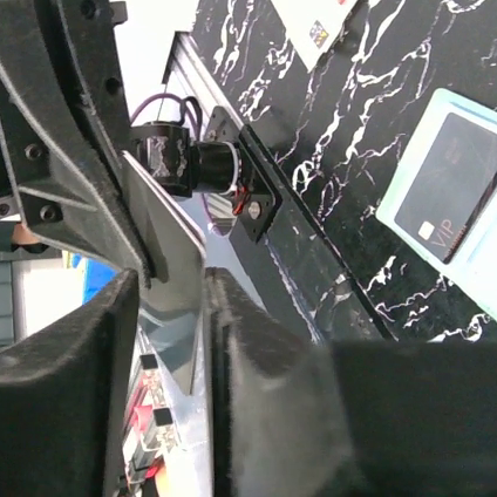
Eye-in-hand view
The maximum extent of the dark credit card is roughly 8.2 centimetres.
